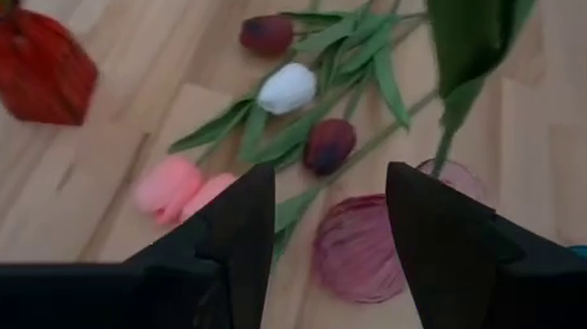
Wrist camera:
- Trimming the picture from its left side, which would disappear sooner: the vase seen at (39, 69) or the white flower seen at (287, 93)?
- The vase.
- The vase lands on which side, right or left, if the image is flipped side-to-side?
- Right.
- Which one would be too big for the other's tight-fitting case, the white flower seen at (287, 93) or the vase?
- The vase.
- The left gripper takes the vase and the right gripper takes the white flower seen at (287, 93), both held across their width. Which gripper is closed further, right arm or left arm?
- Right arm.
